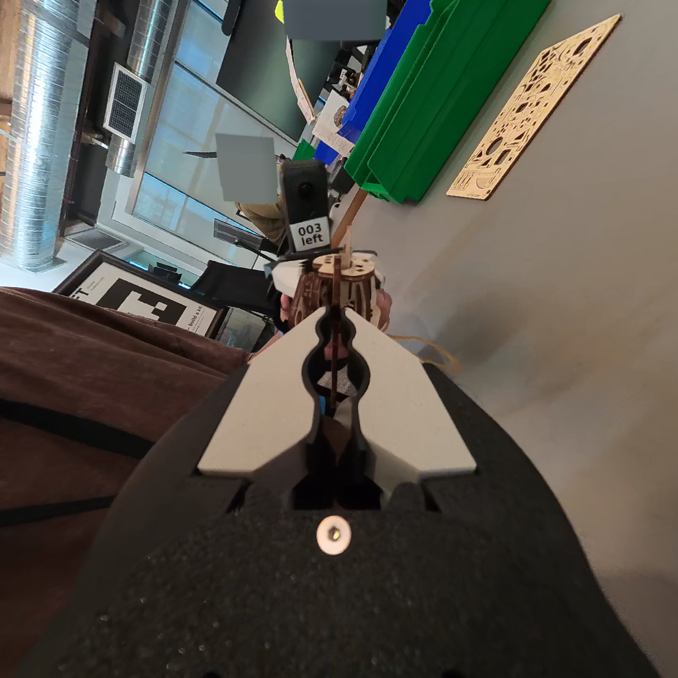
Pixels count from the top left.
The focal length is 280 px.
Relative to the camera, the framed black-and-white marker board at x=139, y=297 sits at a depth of 656 mm.
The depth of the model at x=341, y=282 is 147 mm.
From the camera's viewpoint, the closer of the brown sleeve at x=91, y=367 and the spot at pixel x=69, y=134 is the brown sleeve at x=91, y=367.
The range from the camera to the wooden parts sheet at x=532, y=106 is 295 mm.
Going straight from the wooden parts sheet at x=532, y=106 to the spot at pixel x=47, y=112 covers 3739 mm.
